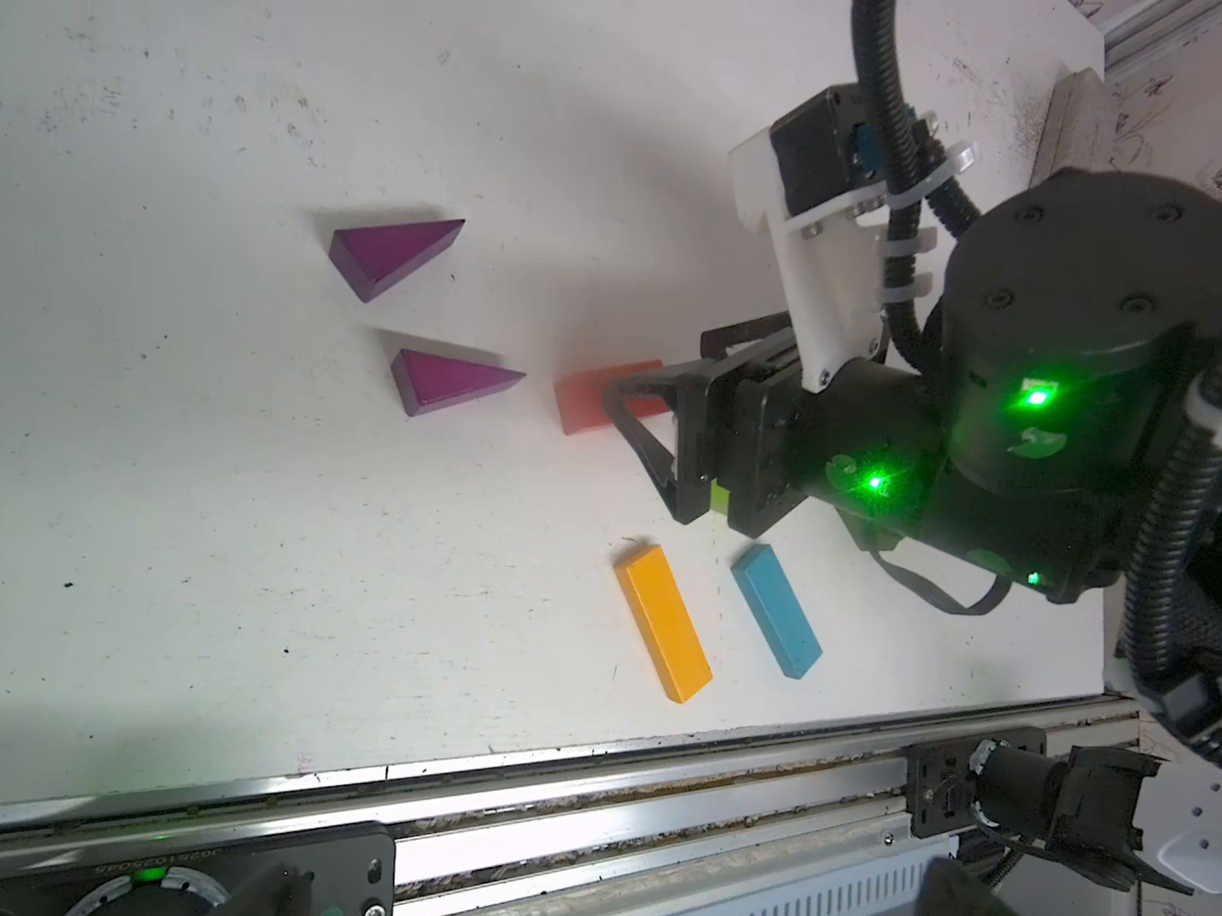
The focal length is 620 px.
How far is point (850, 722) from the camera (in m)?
0.488
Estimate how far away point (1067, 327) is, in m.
0.147
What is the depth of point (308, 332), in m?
0.300
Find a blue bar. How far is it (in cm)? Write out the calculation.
Location: (759, 572)
Edge pixels: (748, 551), (806, 672)
Size in pixels = √((806 - 748)² + (672 - 551)²) = 134 px
True size ≈ 9.4 cm
Distance from the camera = focal length × true size / size in pixels = 620 × 9.4 / 134 = 43.5 cm
